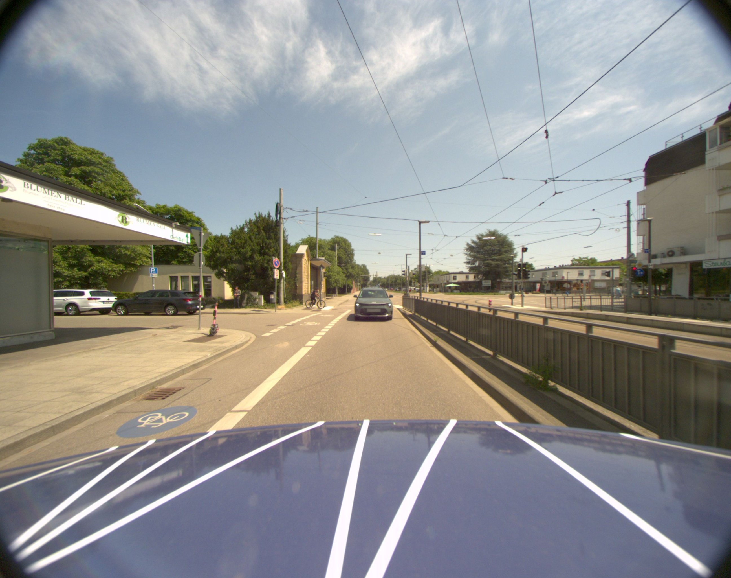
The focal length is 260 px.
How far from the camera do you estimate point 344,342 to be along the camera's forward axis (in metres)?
7.81

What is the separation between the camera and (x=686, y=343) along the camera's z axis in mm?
7228

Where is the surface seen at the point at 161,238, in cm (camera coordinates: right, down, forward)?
(-634, -166, 792)

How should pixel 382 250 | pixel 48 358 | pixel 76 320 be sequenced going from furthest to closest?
pixel 382 250 → pixel 76 320 → pixel 48 358

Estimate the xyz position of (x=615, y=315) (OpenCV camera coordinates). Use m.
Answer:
(11.48, 1.07, 11.87)

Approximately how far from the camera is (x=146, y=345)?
7.24 metres

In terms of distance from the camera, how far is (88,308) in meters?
13.9

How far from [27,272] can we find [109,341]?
96.7 inches

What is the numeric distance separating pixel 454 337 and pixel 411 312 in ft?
23.7

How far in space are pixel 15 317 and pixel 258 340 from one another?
5.55 m

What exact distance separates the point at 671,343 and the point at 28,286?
17.2 m

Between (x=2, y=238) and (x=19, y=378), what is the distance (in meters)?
3.82

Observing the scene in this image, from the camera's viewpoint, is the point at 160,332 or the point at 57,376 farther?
the point at 160,332

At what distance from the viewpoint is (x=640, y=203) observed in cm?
2340

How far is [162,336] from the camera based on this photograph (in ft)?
28.0

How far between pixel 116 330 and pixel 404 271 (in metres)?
17.7

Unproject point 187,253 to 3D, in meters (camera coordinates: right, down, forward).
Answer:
(-21.84, -4.72, 31.33)

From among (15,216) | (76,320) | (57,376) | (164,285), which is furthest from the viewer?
(164,285)

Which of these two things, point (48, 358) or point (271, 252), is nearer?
point (48, 358)

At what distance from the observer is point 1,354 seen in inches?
233

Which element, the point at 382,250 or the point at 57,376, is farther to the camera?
the point at 382,250

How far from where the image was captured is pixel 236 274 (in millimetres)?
17255

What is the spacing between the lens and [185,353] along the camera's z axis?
21.5ft
